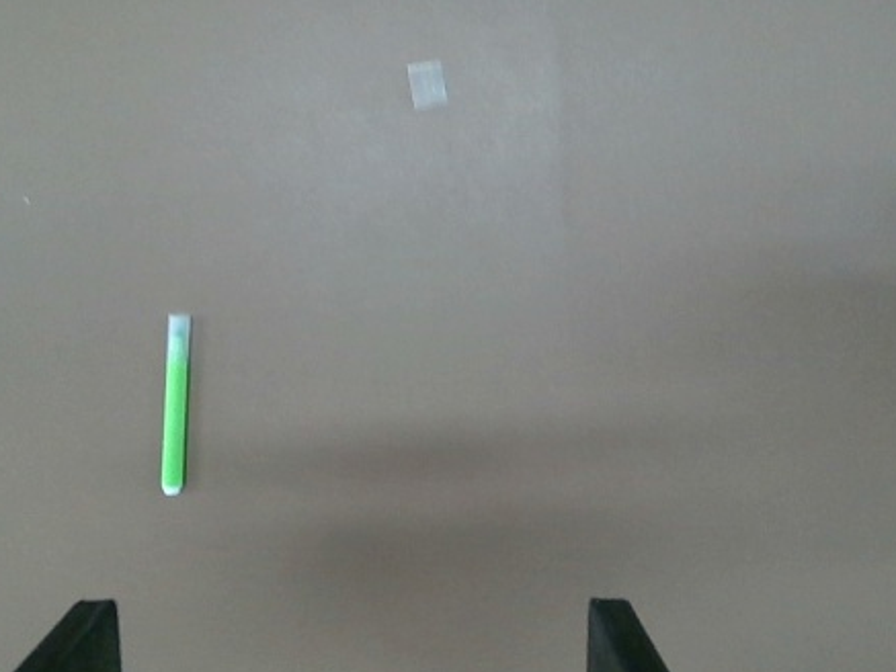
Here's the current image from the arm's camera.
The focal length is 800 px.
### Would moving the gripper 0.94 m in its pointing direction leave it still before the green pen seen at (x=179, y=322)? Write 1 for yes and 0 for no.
0

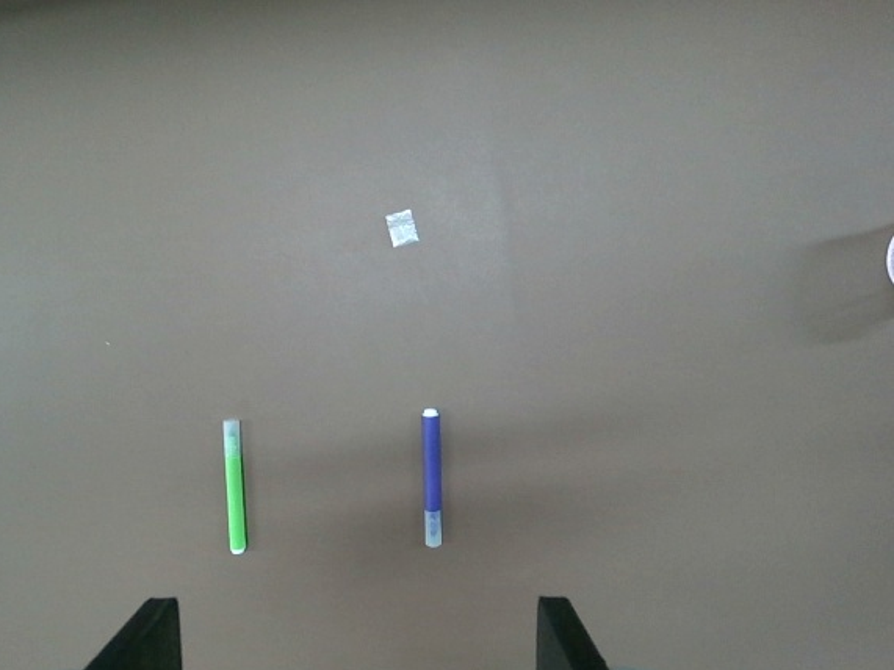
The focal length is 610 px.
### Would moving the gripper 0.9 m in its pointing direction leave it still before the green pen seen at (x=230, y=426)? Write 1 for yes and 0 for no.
0

